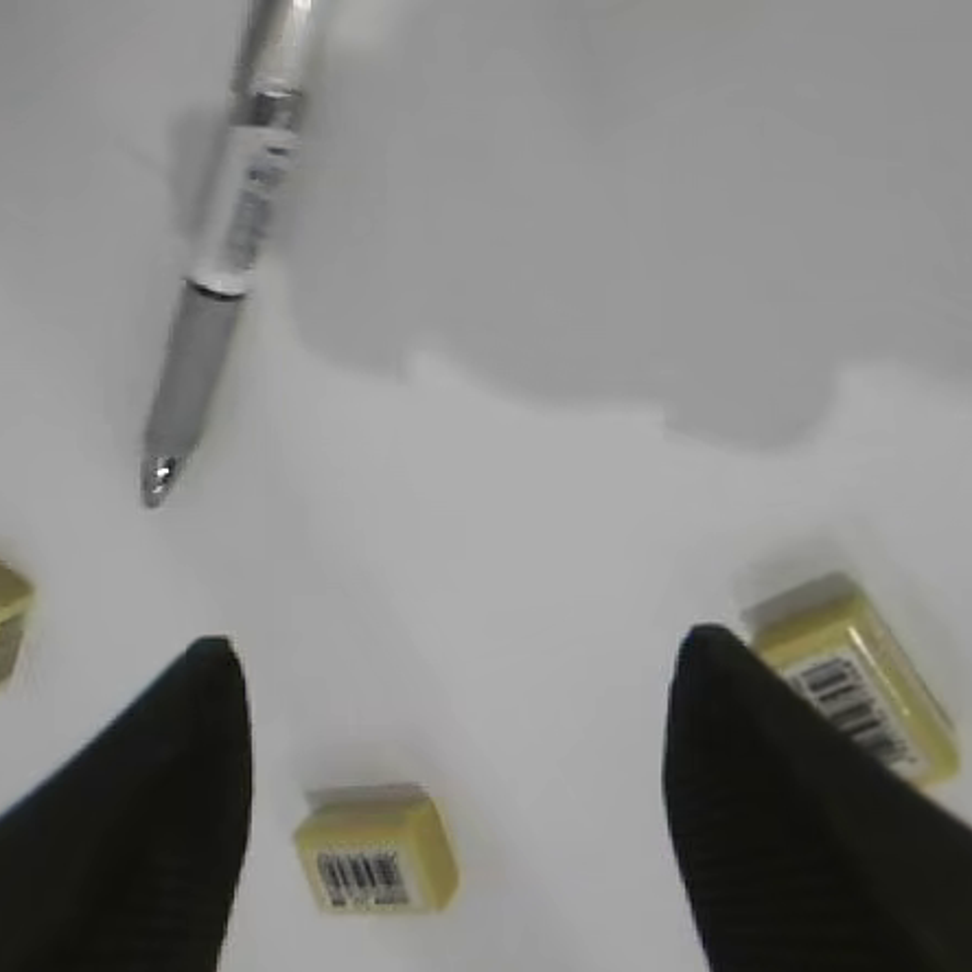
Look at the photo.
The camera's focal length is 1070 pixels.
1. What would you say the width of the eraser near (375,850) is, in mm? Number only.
35
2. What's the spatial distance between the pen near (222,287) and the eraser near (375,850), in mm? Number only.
122
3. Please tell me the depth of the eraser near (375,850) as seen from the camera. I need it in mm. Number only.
231
